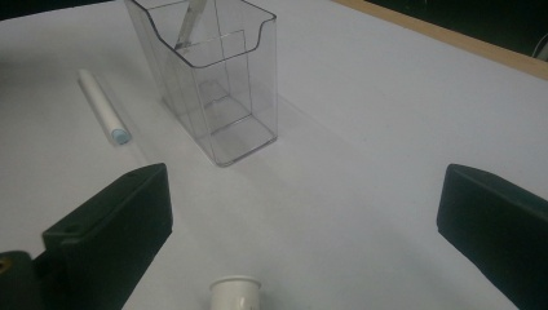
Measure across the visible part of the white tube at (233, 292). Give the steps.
True size ≈ 2.4 cm
Edges: (211, 292), (260, 292)
Size in the image = 260 - 211 = 49 px
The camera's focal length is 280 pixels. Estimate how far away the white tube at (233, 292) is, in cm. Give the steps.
Depth = focal length × true size / size in the image = 280 × 2.4 / 49 = 13.7 cm
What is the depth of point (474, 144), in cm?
24.0
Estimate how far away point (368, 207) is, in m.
0.196
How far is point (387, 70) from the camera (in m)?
0.328
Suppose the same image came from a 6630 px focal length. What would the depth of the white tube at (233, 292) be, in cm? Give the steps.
Depth = focal length × true size / size in the image = 6630 × 2.4 / 49 = 324.7 cm
